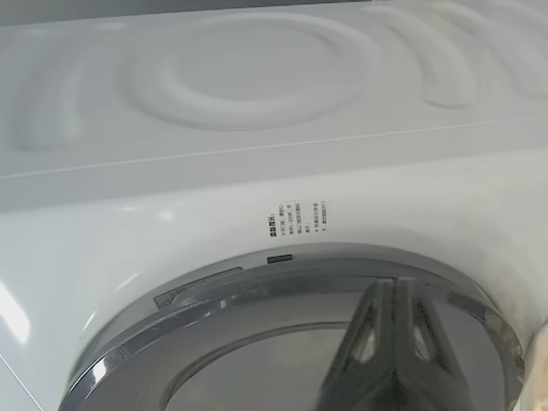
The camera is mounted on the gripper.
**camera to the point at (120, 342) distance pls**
0.439 m.

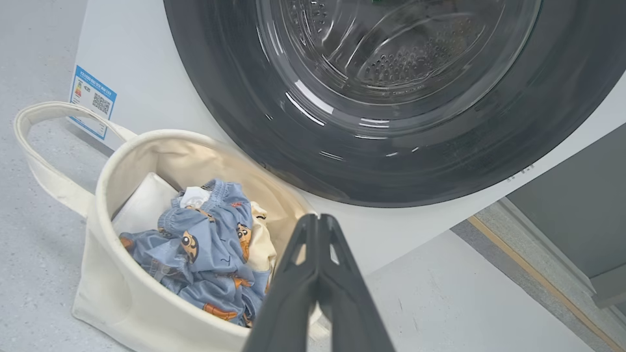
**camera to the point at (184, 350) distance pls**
0.387 m.

